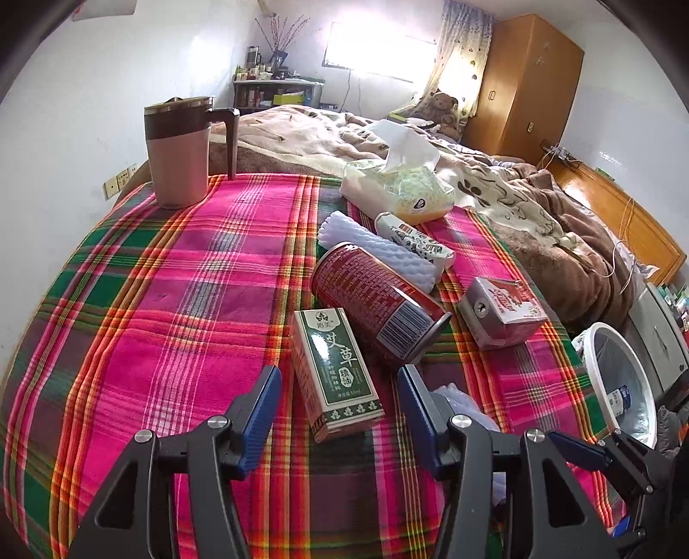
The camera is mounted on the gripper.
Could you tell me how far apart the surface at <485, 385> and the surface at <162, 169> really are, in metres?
0.387
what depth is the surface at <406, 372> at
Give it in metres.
0.109
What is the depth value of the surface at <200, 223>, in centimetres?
24.3
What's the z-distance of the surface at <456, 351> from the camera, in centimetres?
19.1
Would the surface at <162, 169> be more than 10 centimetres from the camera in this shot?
yes
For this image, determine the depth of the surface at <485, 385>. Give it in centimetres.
17.2
